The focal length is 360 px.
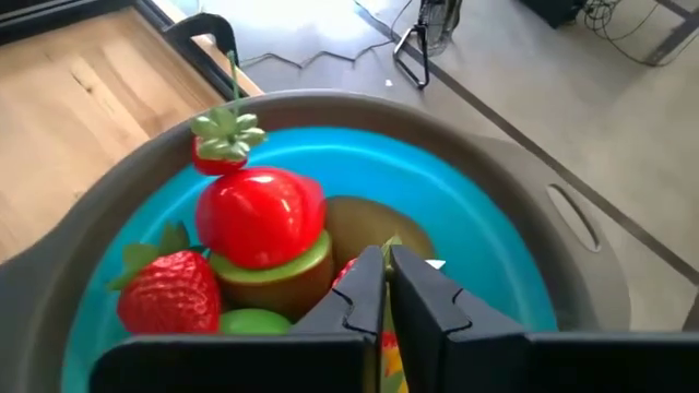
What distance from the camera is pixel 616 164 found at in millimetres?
1774

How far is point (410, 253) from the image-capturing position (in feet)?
0.32

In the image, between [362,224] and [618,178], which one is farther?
[618,178]

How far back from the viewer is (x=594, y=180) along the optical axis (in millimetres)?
1687

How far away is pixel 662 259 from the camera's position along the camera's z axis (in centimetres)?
152.2

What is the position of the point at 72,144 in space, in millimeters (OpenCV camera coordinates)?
(-299, -54, 366)

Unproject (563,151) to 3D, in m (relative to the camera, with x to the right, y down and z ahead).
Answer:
(1.029, -0.225, 1.752)

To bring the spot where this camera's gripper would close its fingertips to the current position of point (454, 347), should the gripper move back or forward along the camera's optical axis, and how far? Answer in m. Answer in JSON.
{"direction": "back", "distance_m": 0.054}

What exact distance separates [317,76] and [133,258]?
1679 millimetres

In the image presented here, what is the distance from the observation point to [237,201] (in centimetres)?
13.5

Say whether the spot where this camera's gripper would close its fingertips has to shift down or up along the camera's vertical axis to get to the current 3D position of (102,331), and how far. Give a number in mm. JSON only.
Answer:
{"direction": "down", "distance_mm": 28}

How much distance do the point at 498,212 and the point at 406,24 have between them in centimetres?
210.8

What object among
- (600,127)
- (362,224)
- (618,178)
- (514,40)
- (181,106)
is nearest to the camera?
(362,224)

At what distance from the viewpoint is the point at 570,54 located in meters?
2.19

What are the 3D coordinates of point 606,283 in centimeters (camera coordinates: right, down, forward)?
(10.1, 3.5, 14.2)

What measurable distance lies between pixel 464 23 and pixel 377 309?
7.989 feet

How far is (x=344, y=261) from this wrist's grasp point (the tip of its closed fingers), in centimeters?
5.4

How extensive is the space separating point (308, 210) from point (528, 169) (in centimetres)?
10.4

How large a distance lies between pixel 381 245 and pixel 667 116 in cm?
266.9

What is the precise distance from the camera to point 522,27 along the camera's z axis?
2.24 metres

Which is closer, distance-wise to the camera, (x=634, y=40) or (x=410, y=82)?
(x=410, y=82)

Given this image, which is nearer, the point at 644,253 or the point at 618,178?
the point at 644,253

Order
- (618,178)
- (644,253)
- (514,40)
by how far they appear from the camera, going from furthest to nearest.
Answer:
(514,40) → (618,178) → (644,253)

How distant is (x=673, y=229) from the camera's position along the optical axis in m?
1.62

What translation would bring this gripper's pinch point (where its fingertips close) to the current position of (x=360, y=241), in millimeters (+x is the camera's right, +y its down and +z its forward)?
(-9, 2, 54)

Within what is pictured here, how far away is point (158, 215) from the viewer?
14.2 centimetres

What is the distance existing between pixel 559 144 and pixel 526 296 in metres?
1.90
